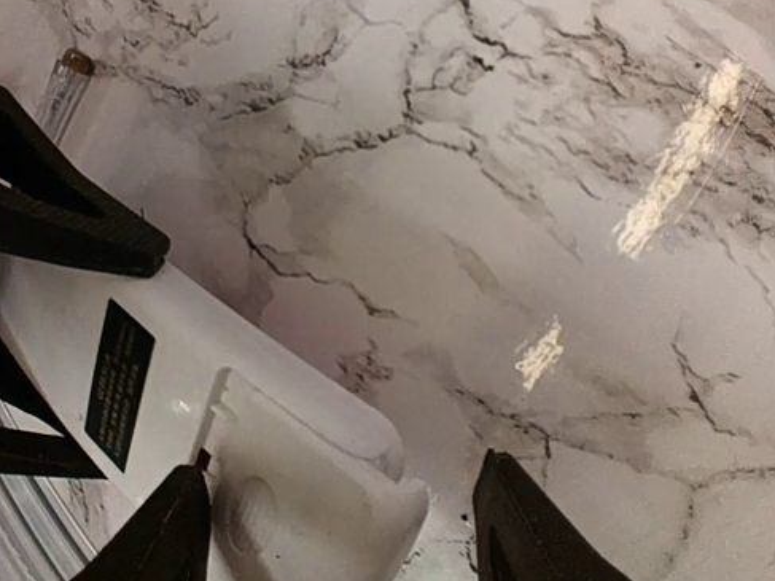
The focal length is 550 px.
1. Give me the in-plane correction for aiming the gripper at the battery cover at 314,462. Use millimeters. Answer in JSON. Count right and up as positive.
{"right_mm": -5, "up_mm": 17}
